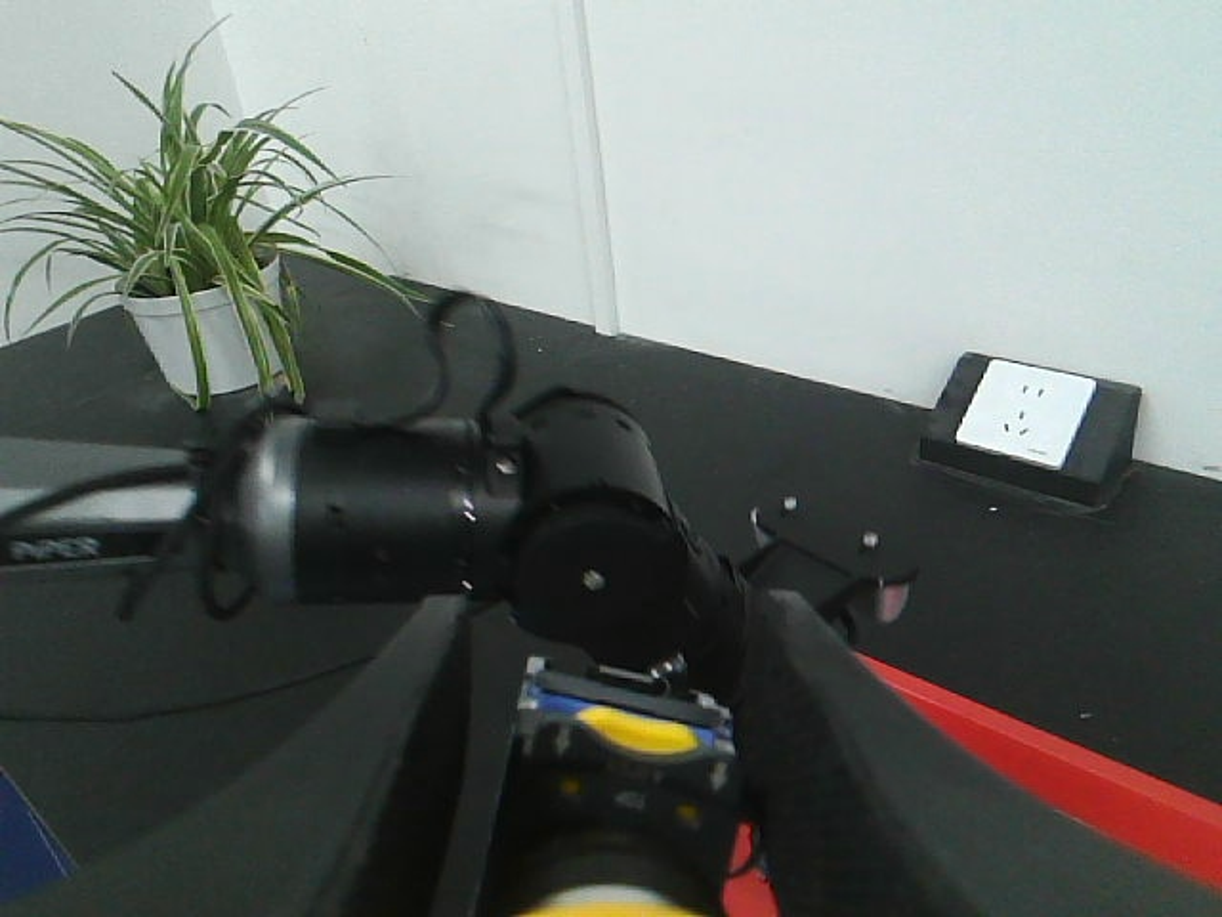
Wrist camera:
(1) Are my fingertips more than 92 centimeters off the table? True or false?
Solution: False.
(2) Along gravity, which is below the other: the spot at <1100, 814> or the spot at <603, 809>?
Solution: The spot at <1100, 814>.
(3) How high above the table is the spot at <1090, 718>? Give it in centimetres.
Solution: 0.0 centimeters.
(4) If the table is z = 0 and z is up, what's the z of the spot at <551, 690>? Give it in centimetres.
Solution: 38.0 centimeters.
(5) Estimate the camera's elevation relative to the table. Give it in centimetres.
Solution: 46.6 centimeters.
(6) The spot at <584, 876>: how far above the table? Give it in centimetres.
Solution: 37.5 centimeters.
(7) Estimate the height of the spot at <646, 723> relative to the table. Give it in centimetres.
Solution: 37.9 centimeters.
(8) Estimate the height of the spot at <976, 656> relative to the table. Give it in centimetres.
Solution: 0.0 centimeters.
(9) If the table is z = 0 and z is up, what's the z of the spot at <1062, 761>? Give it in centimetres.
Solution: 3.6 centimeters.
